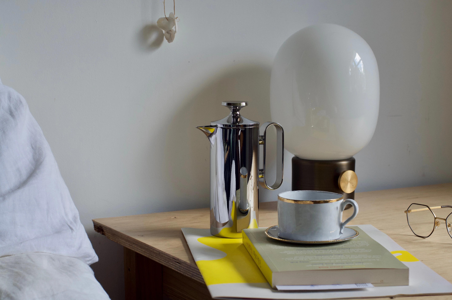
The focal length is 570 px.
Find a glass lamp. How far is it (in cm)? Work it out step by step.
Pixel: (326, 104)
Edge pixels: (324, 24), (327, 190)
Apparent size = sqrt((327 - 324)^2 + (190 - 24)^2) = 166 px
Actual size: about 29.9 cm
Depth = focal length * actual size / apparent size = 570 * 29.9 / 166 = 102.7 cm
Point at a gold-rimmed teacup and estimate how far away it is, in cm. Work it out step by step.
Pixel: (312, 215)
Edge pixels: (278, 216), (357, 212)
Apparent size = sqrt((357 - 278)^2 + (216 - 212)^2) = 79 px
Actual size: about 11.0 cm
Depth = focal length * actual size / apparent size = 570 * 11.0 / 79 = 79.4 cm
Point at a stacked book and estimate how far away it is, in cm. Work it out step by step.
Pixel: (325, 263)
Edge pixels: (251, 255), (408, 270)
Apparent size = sqrt((408 - 251)^2 + (270 - 255)^2) = 158 px
Actual size: about 20.0 cm
Depth = focal length * actual size / apparent size = 570 * 20.0 / 158 = 72.2 cm
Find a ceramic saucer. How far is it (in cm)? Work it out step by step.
Pixel: (342, 237)
Edge pixels: (265, 233), (355, 236)
Apparent size = sqrt((355 - 265)^2 + (236 - 233)^2) = 90 px
Actual size: about 13.0 cm
Depth = focal length * actual size / apparent size = 570 * 13.0 / 90 = 82.3 cm
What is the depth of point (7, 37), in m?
0.961
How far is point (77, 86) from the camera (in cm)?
102.4
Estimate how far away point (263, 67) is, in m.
1.189
